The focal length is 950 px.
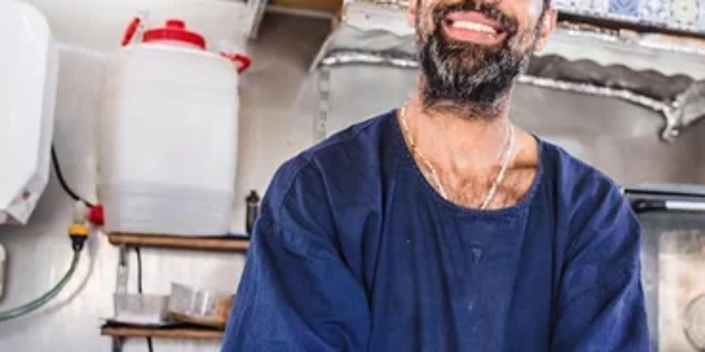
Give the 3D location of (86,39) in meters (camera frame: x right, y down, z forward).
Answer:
(-0.80, -0.41, 2.94)

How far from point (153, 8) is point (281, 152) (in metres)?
0.59

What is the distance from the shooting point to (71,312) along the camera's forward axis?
2.83 meters

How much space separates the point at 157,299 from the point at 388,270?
4.76ft

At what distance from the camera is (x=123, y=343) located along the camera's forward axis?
9.30 feet

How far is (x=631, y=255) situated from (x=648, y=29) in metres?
1.51

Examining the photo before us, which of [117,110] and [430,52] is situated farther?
[117,110]

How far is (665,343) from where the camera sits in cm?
255

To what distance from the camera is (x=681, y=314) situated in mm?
2588

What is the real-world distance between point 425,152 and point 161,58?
1365 millimetres

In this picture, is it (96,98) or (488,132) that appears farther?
(96,98)

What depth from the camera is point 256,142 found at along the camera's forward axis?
2.97 meters

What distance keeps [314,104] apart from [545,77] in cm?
79

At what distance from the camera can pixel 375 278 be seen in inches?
53.2

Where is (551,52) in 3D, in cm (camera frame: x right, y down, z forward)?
(57, -35, 268)

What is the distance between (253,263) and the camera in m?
1.32

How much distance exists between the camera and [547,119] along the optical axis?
319 centimetres

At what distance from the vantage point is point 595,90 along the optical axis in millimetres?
3210

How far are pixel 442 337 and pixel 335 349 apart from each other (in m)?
0.15

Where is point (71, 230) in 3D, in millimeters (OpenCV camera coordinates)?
(-793, 155, 2760)

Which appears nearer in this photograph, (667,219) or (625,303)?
(625,303)
